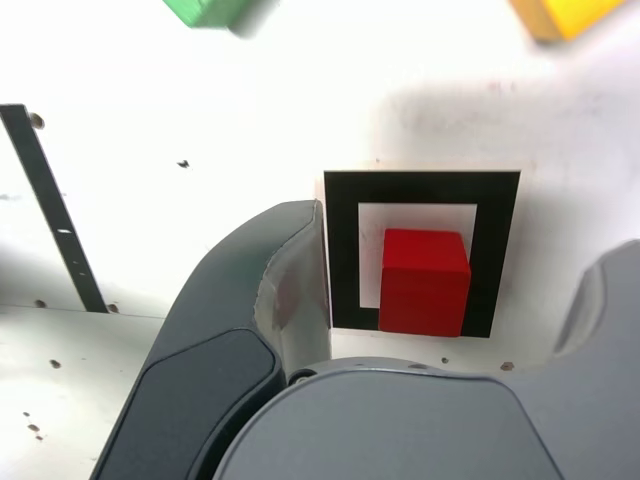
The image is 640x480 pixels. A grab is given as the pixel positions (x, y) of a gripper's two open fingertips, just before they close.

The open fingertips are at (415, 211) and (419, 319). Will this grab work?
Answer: Yes

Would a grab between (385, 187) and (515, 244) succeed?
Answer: No

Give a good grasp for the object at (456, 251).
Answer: [[363, 267], [479, 274]]

